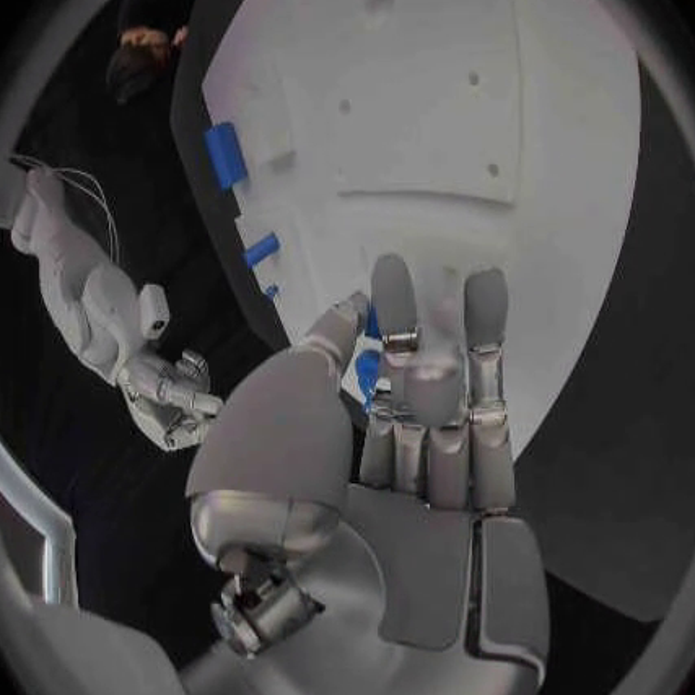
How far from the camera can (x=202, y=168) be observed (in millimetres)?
327

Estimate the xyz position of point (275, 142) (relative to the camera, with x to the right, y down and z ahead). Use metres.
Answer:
(-0.053, -0.120, 0.131)

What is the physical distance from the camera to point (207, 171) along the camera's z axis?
314 millimetres

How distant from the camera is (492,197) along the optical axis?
0.238 ft

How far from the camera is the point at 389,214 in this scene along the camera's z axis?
0.120 m

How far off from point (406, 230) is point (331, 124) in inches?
2.82

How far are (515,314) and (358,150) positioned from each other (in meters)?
0.111

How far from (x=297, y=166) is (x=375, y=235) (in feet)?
0.271

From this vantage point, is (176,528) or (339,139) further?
(176,528)

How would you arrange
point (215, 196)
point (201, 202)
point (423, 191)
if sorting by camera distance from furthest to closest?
1. point (201, 202)
2. point (215, 196)
3. point (423, 191)

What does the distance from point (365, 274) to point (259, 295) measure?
0.330 metres

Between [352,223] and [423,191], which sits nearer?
[423,191]

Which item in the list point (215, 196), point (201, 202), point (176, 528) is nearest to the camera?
point (215, 196)

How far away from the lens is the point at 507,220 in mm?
77

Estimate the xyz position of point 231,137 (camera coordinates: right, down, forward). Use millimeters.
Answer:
(-124, -180, 178)

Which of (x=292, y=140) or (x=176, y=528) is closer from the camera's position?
(x=292, y=140)

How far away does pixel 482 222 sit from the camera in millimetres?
85

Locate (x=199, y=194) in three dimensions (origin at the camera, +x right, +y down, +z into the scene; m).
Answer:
(-0.360, -0.300, 0.421)

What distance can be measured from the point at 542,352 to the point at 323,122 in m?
0.169

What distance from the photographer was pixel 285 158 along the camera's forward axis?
0.156 m

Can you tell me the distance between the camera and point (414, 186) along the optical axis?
9.6 cm

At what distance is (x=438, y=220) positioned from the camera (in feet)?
0.331

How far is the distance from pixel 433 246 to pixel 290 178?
0.430 feet
